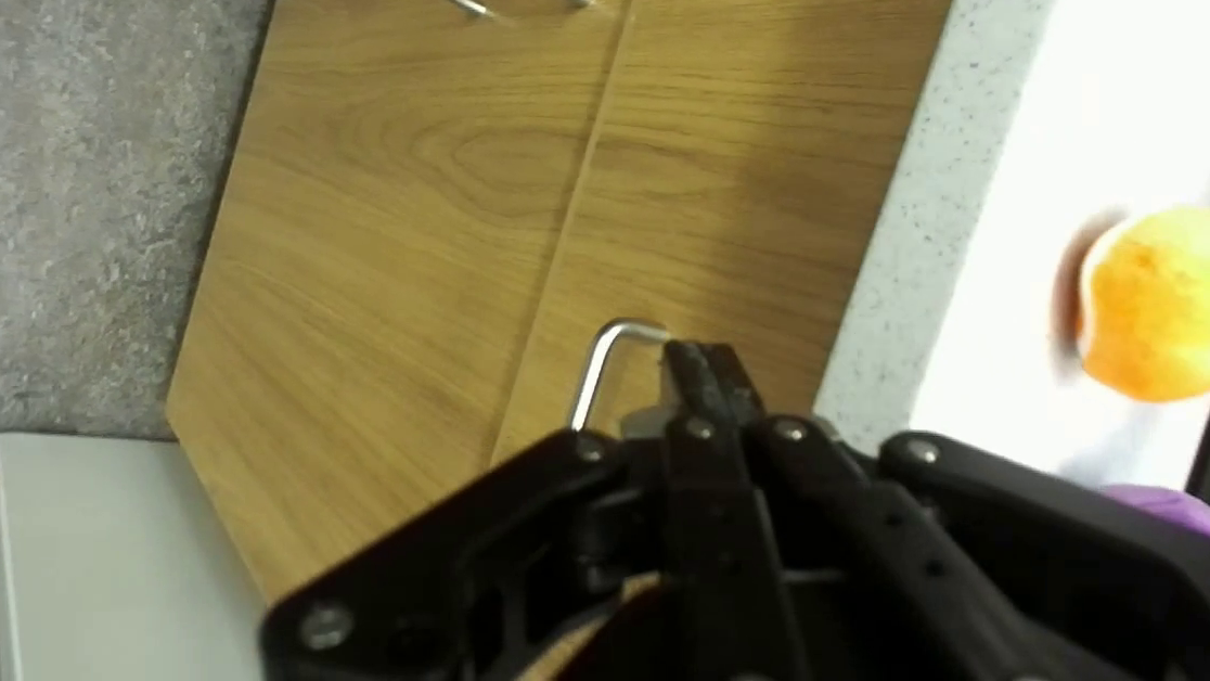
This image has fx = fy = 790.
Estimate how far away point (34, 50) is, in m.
0.820
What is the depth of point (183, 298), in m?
0.946
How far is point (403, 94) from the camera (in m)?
0.526
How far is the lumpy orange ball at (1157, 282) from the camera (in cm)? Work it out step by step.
Real span ≈ 5.2 cm
Edges: (1157, 213), (1157, 401)
Span in pixels = 401 − 213 = 188 px
Distance from the camera = focal length × real span ÷ span in pixels = 790 × 5.2 ÷ 188 = 21.9 cm
